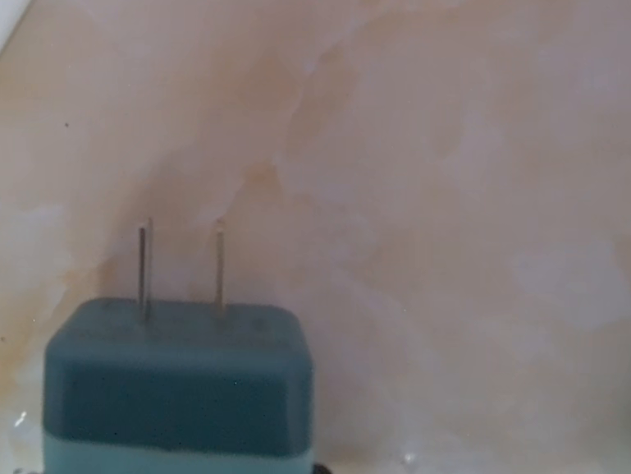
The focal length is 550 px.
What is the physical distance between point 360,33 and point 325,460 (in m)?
0.075

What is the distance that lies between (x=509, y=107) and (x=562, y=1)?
0.72 inches

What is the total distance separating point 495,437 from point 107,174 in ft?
0.277

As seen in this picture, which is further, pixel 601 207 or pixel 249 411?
pixel 601 207

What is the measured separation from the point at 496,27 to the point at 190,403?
0.257ft

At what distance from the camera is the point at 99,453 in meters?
0.077

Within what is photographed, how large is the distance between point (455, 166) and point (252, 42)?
42 mm

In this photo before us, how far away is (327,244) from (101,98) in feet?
0.164

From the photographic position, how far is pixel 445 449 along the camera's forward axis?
0.375ft

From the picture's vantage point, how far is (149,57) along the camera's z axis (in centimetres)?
9.7

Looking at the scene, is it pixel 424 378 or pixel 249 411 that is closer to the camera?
pixel 249 411

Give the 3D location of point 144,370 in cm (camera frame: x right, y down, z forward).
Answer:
(-2.5, 1.8, 7.8)

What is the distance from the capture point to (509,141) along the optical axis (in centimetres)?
10.7

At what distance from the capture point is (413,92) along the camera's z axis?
0.341ft

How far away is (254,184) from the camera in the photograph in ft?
0.338

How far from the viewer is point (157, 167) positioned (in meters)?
0.101

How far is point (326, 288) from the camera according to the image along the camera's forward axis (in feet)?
0.352

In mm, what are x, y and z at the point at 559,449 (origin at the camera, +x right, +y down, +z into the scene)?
(40, 35, 116)

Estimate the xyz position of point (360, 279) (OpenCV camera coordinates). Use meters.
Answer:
(0.007, 0.007, 0.108)

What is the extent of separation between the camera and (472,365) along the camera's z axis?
0.368ft

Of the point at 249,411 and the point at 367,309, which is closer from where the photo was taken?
the point at 249,411
